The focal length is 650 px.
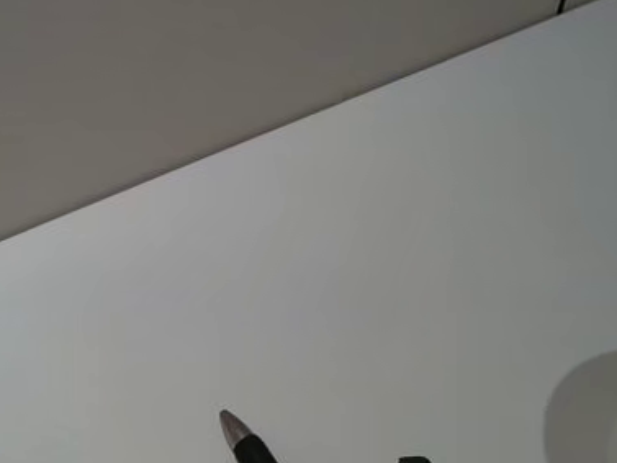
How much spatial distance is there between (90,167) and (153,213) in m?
0.039

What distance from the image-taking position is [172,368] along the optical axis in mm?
265

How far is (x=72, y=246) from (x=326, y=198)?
12.6 centimetres

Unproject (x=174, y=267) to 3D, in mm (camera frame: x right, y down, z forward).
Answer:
(-63, 17, 297)

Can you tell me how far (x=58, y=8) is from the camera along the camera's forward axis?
10.14 inches

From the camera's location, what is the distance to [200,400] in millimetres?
257

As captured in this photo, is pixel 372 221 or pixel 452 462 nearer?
pixel 452 462

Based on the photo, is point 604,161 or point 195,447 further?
point 604,161

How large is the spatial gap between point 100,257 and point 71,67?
0.086m

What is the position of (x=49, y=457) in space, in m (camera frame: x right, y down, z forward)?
(-0.103, 0.090, 0.240)

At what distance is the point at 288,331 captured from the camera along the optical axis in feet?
0.918

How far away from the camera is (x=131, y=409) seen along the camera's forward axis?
25.4cm

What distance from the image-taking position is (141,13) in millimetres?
280

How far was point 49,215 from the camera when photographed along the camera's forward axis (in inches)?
12.50

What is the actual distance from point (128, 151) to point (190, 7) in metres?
0.077

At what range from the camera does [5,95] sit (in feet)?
0.871

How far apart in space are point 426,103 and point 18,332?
0.245 metres

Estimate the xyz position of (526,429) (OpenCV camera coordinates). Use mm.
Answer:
(85, 78, 258)

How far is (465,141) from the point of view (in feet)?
1.169
